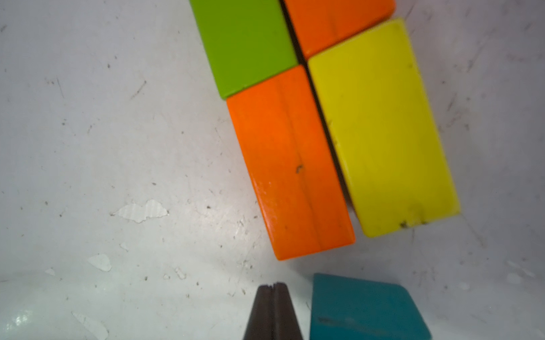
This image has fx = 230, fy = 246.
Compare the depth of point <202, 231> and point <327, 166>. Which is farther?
point <202, 231>
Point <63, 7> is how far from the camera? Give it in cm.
13
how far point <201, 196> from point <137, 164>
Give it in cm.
4
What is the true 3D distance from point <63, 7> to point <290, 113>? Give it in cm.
15
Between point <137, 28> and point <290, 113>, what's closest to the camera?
point <290, 113>
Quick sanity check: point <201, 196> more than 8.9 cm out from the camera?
yes
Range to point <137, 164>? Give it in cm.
13
